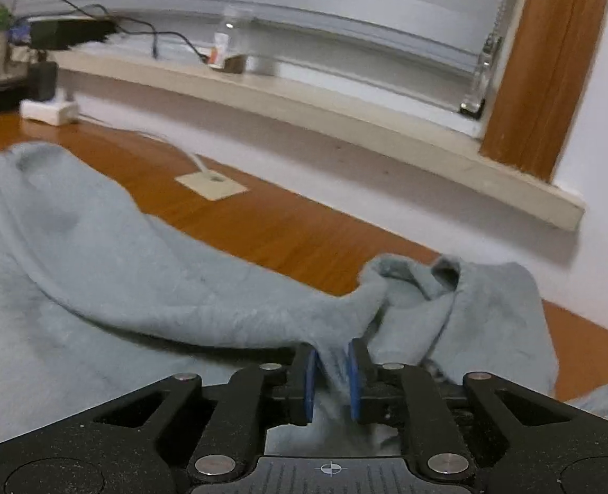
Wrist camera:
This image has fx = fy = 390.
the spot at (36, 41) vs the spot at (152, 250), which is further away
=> spot at (36, 41)
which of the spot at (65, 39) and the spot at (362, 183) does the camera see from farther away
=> spot at (65, 39)
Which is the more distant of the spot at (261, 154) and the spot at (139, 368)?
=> spot at (261, 154)
